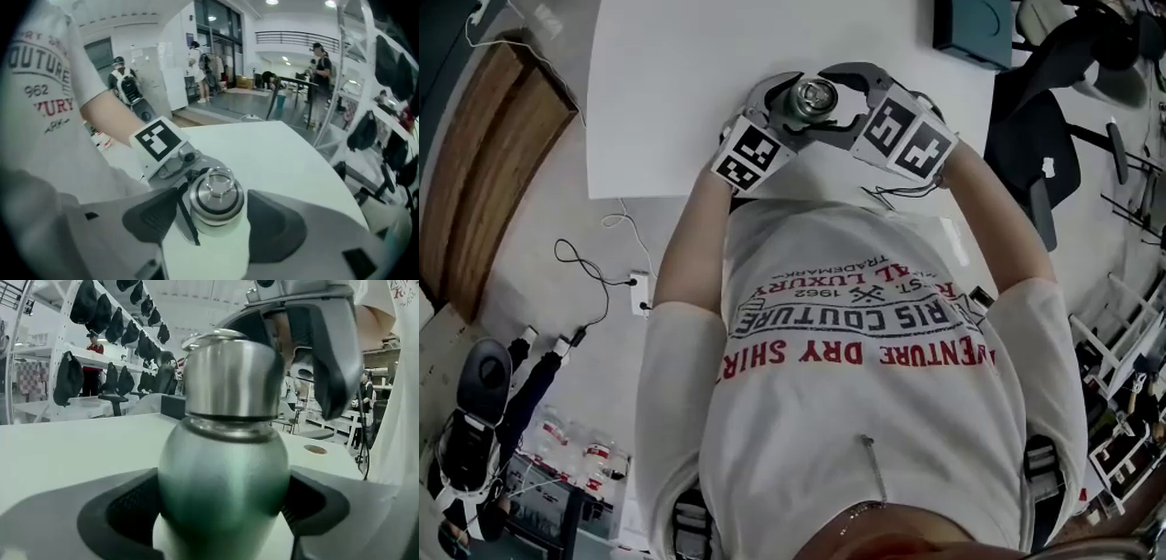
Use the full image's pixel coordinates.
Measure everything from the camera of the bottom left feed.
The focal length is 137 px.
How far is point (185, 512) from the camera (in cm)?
6.1
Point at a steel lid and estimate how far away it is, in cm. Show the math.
Pixel: (233, 377)
Endpoints: (232, 339), (232, 418)
Span in the image = 418 - 339 = 79 px
Physical span ≈ 3.8 cm
Distance from the camera = focal length * physical span / span in the image = 137 * 3.8 / 79 = 6.6 cm
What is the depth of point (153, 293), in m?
2.507
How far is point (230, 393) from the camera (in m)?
0.066
